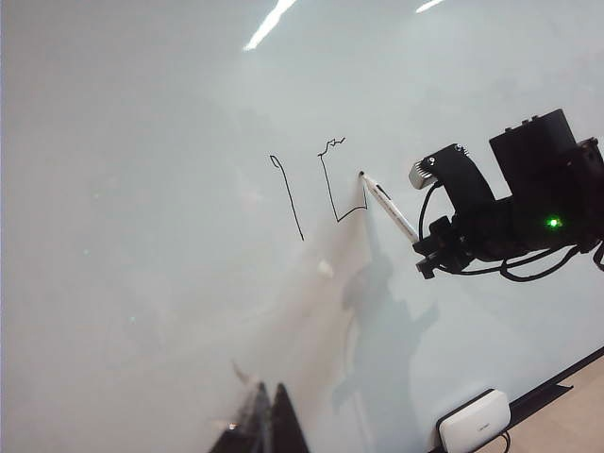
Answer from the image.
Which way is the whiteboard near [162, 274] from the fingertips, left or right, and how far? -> Left 16.5 centimetres
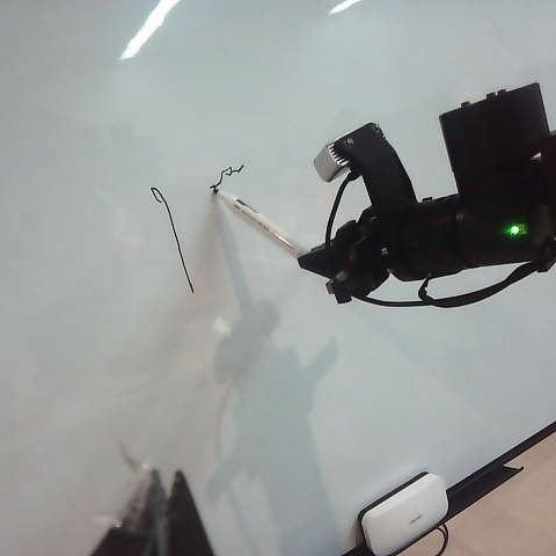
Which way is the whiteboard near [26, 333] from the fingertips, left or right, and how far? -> Left 17.1 centimetres
